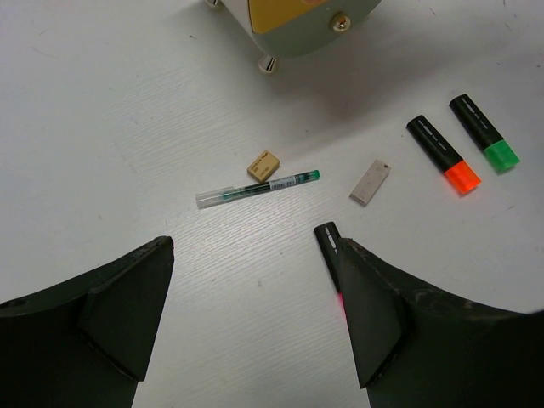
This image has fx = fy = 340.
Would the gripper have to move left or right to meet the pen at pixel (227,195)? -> left
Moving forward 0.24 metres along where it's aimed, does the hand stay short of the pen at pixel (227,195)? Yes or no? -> No.
